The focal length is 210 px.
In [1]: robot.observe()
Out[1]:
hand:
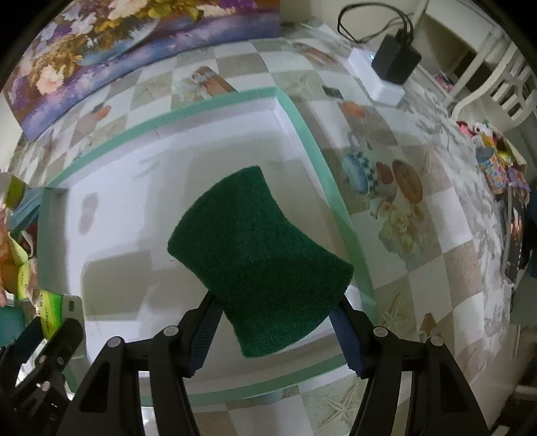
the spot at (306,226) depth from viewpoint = 0.155 meters
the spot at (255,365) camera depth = 0.130 meters
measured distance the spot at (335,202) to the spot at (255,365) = 0.133 meters
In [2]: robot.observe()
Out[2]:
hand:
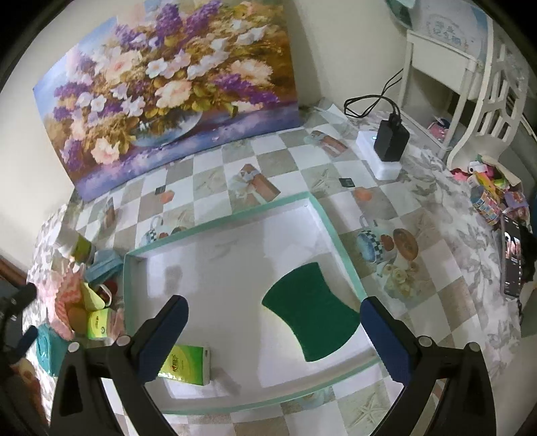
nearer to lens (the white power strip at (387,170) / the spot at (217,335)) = The spot at (217,335)
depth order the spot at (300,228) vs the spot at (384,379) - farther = The spot at (300,228)
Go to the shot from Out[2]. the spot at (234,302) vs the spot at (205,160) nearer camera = The spot at (234,302)
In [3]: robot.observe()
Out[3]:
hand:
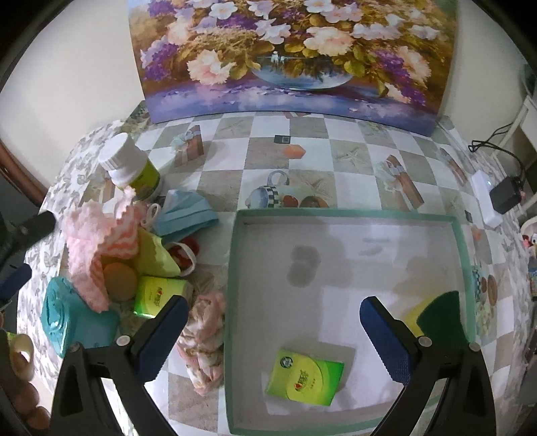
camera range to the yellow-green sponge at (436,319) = 0.152 meters
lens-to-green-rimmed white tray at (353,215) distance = 0.209 meters
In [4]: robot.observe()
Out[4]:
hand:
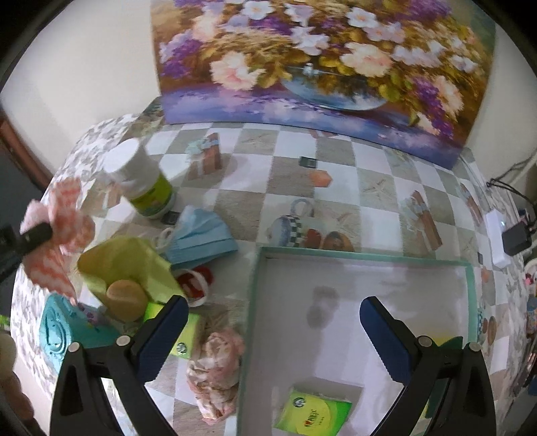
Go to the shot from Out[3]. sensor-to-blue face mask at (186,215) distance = 0.205 meters
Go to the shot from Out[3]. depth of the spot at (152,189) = 0.242 meters
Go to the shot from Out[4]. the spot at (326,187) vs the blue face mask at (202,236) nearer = The blue face mask at (202,236)
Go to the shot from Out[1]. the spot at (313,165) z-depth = 0.152 meters
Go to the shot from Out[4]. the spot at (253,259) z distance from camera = 0.222 meters
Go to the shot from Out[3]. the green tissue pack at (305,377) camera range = 0.147 meters
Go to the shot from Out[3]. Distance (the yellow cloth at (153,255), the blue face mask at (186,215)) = 0.056 meters
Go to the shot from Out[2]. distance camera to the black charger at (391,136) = 0.248 meters
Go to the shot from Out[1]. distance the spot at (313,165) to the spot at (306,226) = 0.048 meters
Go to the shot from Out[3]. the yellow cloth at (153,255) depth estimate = 0.184 meters
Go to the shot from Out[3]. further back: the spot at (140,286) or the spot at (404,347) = The spot at (140,286)
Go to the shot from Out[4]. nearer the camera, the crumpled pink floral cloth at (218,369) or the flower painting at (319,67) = The crumpled pink floral cloth
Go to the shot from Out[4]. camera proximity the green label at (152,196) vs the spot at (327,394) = The spot at (327,394)
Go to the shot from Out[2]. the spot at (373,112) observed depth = 0.432 meters
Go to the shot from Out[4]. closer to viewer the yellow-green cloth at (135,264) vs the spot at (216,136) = The yellow-green cloth at (135,264)
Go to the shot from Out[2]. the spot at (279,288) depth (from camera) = 0.213 meters
